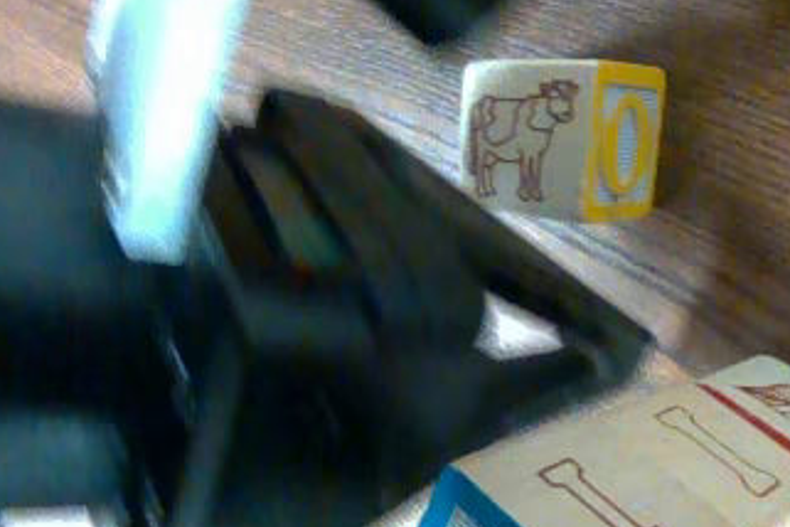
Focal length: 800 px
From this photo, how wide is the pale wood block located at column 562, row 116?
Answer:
About 29 millimeters.
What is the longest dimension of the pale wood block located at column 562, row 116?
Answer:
About 41 millimeters.
